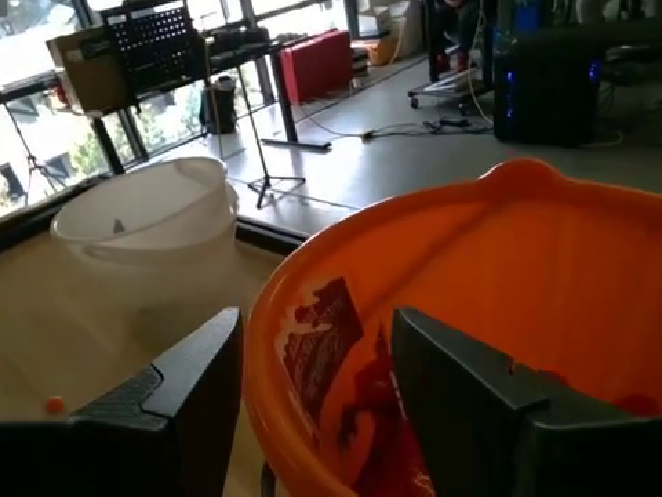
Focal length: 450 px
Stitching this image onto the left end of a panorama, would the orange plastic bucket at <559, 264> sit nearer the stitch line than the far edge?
Yes

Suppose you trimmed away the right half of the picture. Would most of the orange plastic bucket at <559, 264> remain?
No

